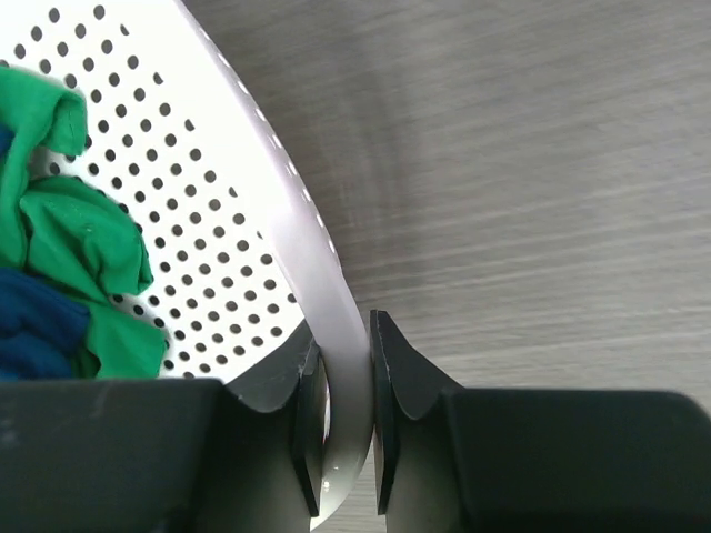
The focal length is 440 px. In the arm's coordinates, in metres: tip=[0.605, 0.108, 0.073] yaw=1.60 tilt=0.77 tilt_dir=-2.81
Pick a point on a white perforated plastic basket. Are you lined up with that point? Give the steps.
White perforated plastic basket: at (318, 262)
Spot straight below the gripper: (381, 291)
Gap right in the image ≈ 0.007 m (measured parallel to the ground, though from here the point appears left of the landing spot)
Gap up in the image ≈ 0.026 m
Image right, in the arm's axes = (cos(yaw), sin(yaw)) = (cos(1.60), sin(1.60)) = (-0.029, 1.000)
Image up, in the arm's axes = (-sin(yaw), cos(yaw)) = (-1.000, -0.029)
Move = gap right * image right + gap up * image up = 0.007 * (-0.029, 1.000) + 0.026 * (-1.000, -0.029) = (-0.026, 0.006) m
Goal = tip + move = (0.605, 0.108) + (-0.026, 0.006) = (0.579, 0.114) m
Distance to move = sqrt((-0.026)^2 + 0.006^2) = 0.027 m
Lined up (within 0.02 m)? 0.027 >= 0.02, so no
